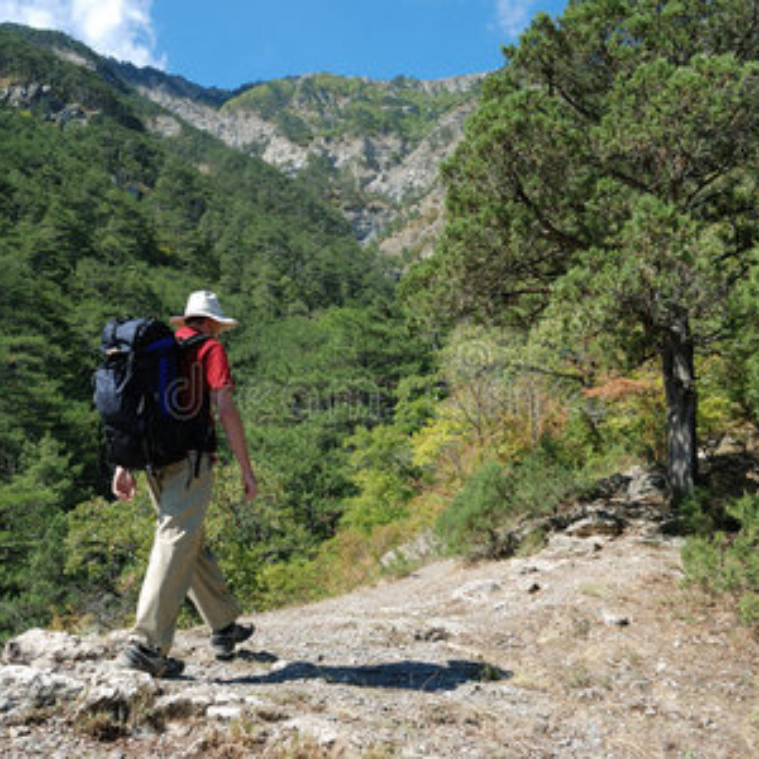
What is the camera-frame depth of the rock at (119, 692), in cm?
239.5
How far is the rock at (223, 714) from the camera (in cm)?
238.9
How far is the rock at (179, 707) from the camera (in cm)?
242.4
